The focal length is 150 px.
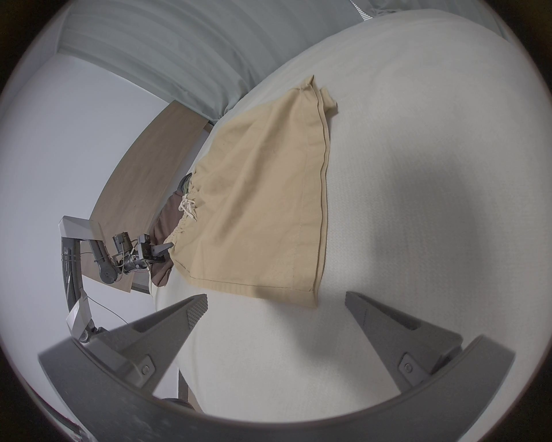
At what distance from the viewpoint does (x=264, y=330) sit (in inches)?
4.33

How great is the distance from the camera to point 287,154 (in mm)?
168

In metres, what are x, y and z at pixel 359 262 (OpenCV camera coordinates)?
(0.053, 0.025, 0.084)

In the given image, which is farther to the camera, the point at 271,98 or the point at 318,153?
the point at 271,98

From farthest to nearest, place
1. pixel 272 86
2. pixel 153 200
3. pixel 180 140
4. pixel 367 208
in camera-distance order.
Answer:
pixel 180 140 → pixel 153 200 → pixel 272 86 → pixel 367 208

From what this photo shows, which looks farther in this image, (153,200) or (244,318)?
(153,200)

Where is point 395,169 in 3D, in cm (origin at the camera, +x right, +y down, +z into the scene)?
(8.5, -3.6, 8.4)

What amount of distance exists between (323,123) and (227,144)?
244 millimetres

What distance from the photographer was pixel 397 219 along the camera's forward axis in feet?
0.248

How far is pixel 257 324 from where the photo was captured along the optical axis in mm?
118

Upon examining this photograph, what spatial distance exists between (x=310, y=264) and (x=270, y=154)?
0.132 metres

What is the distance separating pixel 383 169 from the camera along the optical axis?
0.299ft

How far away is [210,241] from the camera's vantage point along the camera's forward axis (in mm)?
210

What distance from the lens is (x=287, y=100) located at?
0.148 metres

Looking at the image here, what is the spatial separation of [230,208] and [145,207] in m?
0.961

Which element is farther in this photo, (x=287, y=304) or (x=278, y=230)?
(x=278, y=230)

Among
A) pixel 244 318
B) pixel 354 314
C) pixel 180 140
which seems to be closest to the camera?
pixel 354 314

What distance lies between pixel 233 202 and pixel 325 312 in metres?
0.158

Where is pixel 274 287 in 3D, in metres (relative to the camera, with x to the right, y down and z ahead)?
(-0.001, 0.057, 0.122)

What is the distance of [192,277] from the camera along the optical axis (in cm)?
22.5

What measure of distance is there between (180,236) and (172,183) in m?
0.809

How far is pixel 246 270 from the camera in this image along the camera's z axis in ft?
0.514

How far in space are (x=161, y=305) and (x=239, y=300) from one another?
1.433ft
